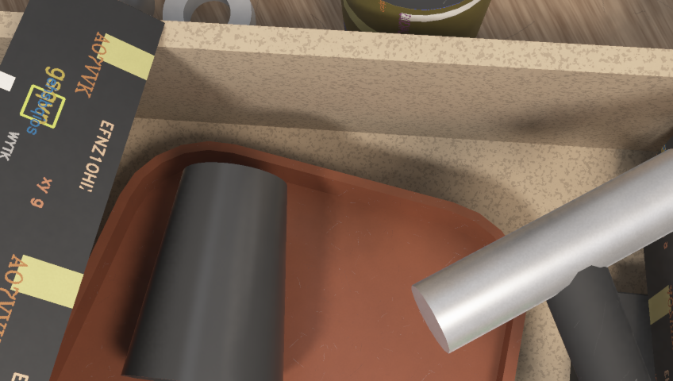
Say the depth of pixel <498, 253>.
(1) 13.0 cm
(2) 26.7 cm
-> (2) 26.7 cm
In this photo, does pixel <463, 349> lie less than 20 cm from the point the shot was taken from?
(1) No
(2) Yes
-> (1) No
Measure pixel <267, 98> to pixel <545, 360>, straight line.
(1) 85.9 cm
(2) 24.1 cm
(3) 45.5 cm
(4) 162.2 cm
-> (2) 24.1 cm
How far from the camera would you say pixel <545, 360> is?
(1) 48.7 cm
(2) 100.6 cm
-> (1) 48.7 cm
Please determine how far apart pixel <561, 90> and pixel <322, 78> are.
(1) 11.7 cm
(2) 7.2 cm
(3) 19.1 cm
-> (1) 11.7 cm
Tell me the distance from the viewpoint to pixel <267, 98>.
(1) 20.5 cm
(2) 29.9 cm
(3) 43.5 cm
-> (3) 43.5 cm
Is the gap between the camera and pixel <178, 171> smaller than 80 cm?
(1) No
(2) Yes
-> (2) Yes
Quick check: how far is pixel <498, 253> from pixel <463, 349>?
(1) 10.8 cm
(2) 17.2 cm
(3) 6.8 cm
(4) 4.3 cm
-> (2) 17.2 cm
